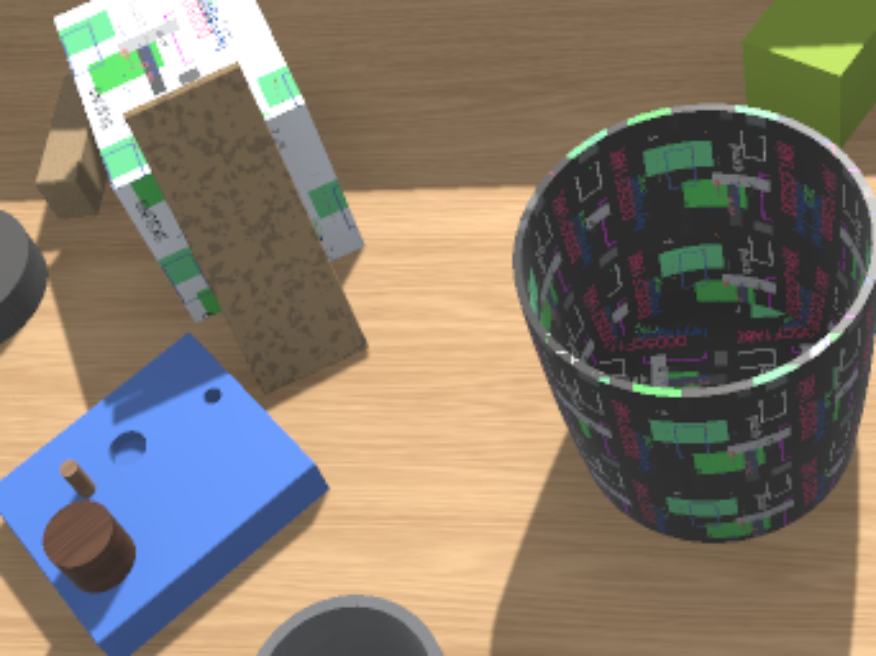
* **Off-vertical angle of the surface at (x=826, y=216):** 2°
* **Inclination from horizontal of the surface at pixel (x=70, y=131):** 1°
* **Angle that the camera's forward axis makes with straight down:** 37°
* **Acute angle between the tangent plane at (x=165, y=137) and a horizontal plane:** 63°
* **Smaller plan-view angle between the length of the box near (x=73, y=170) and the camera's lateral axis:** 86°
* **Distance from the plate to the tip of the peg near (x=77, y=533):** 2 centimeters
